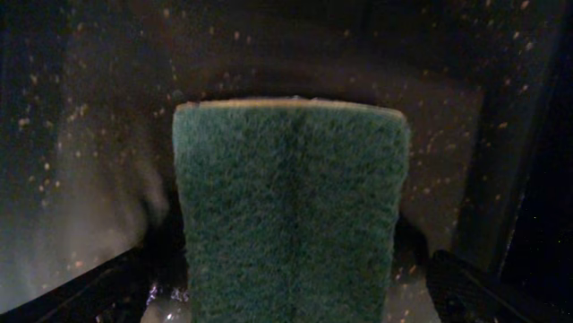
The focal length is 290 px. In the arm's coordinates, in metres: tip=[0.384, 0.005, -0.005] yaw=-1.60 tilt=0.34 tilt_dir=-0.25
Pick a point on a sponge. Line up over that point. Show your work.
Sponge: pixel (291, 206)
Going straight down, the gripper lands at: (286, 265)
Offset right in the image ≈ 0.000 m
Offset up in the image ≈ 0.023 m
Image right, in the arm's axes = (cos(yaw), sin(yaw)) = (cos(-1.60), sin(-1.60)) = (-0.029, -1.000)
Image up, in the arm's axes = (-sin(yaw), cos(yaw)) = (1.000, -0.029)
Move = offset right × image right + offset up × image up = 0.000 × (-0.029, -1.000) + 0.023 × (1.000, -0.029) = (0.023, -0.001) m
New position = tip + move = (0.384, 0.005) + (0.023, -0.001) = (0.407, 0.004) m
Distance to move = √(0.023² + (-0.001)²) = 0.023 m
Lined up already (within 0.02 m)? 0.023 ≥ 0.02, so no
